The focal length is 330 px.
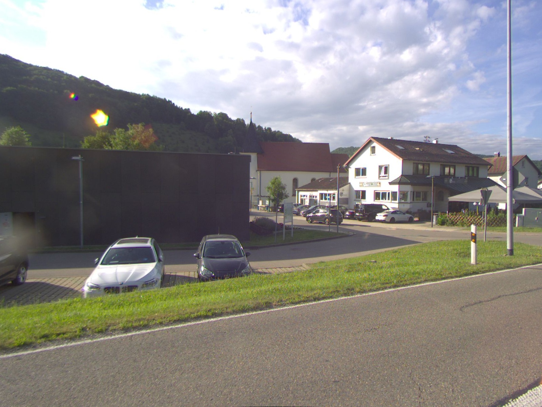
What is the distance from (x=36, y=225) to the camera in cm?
2003

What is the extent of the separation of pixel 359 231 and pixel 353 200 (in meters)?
23.7

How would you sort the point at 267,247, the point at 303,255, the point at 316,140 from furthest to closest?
1. the point at 316,140
2. the point at 267,247
3. the point at 303,255

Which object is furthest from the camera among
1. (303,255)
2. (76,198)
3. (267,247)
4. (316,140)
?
(316,140)

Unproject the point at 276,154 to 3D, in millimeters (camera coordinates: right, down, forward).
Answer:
(1331, -10311, 73174)

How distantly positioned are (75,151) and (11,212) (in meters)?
4.85

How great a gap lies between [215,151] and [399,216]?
76.1ft

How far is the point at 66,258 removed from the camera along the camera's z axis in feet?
51.1

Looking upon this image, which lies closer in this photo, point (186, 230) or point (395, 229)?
point (186, 230)

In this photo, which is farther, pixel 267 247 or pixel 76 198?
pixel 76 198

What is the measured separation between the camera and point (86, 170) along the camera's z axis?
20.5m

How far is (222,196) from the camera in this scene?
73.8 ft

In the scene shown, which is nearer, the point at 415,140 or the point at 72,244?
the point at 72,244

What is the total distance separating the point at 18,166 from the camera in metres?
19.7

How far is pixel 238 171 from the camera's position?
22.6 metres

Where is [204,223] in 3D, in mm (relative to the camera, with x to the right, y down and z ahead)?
(-4382, 1264, 22256)

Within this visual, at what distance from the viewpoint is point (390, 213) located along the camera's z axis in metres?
35.6

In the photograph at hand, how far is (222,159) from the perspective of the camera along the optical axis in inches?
880

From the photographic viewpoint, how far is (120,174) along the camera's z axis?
68.6ft

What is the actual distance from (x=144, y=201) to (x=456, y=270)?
1849cm

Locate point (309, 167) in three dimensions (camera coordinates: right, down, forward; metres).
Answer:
(8.39, -7.51, 71.50)

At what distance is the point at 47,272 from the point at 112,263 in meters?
5.15

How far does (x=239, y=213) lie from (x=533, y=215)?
24075mm
